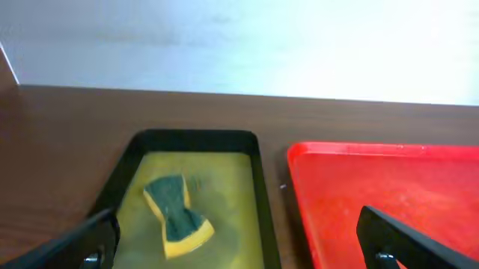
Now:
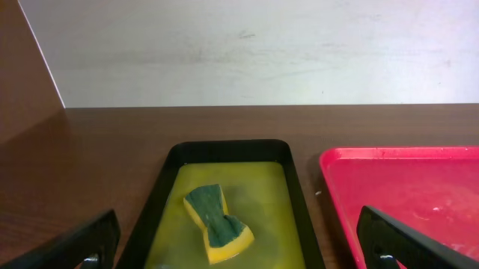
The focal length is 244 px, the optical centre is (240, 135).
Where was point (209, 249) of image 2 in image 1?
[166, 243]
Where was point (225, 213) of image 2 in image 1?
[186, 205]
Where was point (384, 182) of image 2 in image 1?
[346, 177]
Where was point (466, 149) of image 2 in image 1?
[422, 147]
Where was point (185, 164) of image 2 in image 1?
[149, 152]
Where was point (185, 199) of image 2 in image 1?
[145, 190]
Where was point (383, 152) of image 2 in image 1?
[348, 147]
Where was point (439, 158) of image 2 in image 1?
[398, 156]
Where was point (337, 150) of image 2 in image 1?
[304, 144]
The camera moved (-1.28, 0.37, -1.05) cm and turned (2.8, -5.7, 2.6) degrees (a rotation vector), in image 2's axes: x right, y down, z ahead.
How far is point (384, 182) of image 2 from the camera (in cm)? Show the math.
Same point in image 1: (346, 177)
Lens distortion: small
Corrected for the turn = (346, 177) rotated by (-2.8, 5.7, -2.6) degrees = (380, 186)
Parallax in x = 380 − 384 = -4 px, too small to triangulate
Depth by eye ≈ 35.2 cm
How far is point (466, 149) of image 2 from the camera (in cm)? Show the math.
Same point in image 1: (422, 147)
Lens distortion: small
Corrected for the turn = (422, 147) rotated by (-2.8, 5.7, -2.6) degrees = (464, 151)
Parallax in x = 464 − 466 = -2 px, too small to triangulate
Depth by eye ≈ 39.6 cm
